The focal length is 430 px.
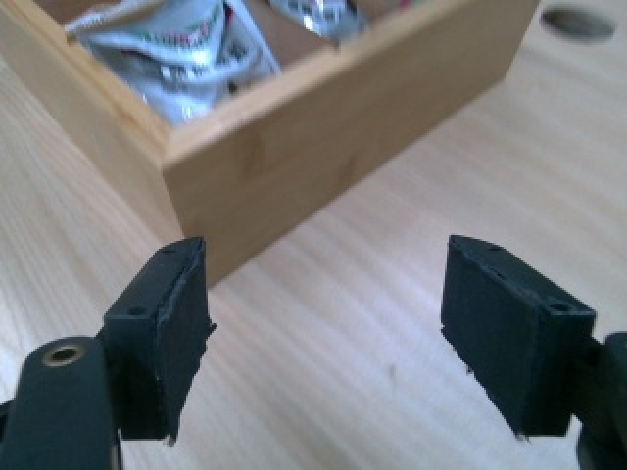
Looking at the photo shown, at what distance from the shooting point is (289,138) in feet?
0.501

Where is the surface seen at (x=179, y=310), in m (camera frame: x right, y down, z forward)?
(-0.024, 0.013, 0.075)

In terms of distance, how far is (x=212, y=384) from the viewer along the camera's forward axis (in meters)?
0.156

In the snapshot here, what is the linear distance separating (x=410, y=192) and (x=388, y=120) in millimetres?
38

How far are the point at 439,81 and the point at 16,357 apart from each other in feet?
0.729

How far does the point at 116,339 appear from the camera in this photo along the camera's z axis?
6.5 centimetres

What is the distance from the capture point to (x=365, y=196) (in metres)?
0.212

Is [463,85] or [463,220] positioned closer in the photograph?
[463,220]

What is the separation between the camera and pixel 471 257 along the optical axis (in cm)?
8.8

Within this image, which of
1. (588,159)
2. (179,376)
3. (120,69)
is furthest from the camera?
(588,159)

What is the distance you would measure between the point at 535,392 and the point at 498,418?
9.5cm

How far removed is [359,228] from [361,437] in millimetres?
90

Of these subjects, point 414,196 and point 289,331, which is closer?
point 289,331

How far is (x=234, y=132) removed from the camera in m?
0.131

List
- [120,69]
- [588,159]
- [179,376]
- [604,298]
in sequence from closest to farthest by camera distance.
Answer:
1. [179,376]
2. [120,69]
3. [604,298]
4. [588,159]

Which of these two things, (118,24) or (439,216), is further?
(439,216)

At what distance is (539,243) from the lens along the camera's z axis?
0.653ft

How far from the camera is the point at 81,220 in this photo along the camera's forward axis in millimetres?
197

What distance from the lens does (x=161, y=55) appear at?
0.518 ft

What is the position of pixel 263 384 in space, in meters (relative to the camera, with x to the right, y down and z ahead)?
(-0.019, 0.056, 0.157)

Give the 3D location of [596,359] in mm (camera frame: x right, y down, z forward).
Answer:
(45, 20, 70)

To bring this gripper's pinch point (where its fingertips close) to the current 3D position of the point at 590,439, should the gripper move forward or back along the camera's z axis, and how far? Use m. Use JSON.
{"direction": "back", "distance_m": 0.046}

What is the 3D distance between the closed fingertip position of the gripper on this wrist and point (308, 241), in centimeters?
8.3

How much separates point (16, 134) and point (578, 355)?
27.6 cm

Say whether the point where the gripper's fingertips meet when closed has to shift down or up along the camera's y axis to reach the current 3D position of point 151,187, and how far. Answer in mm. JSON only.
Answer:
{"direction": "up", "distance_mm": 23}

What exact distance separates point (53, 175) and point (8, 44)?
74 millimetres

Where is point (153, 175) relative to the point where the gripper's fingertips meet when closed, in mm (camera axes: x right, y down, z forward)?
(-52, -25, 16)
